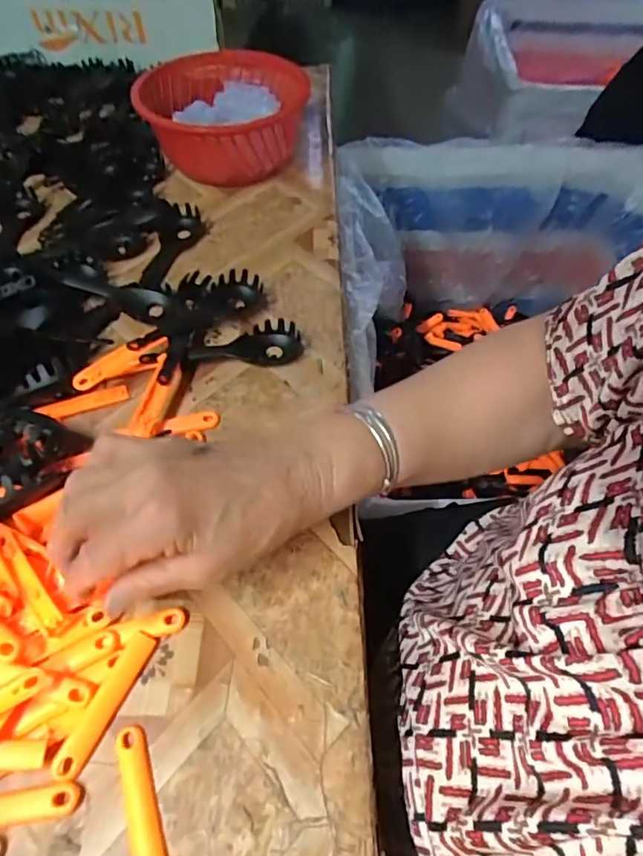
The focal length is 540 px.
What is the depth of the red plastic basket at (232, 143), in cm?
62.3
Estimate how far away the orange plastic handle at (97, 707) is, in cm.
29.3
